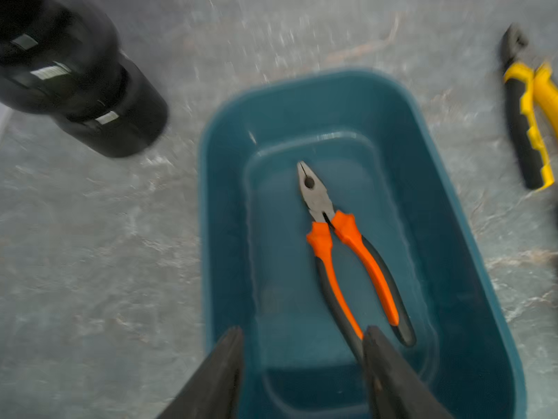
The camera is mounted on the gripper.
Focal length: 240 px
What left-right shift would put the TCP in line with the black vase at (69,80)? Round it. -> About 0.18 metres left.
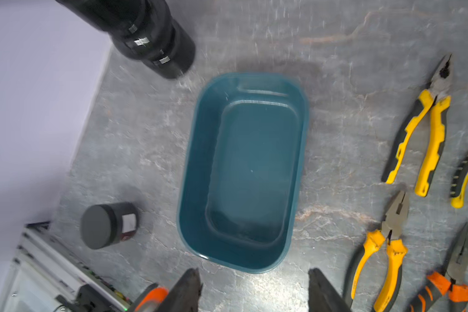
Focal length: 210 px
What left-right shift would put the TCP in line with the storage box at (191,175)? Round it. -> About 0.09 metres left.
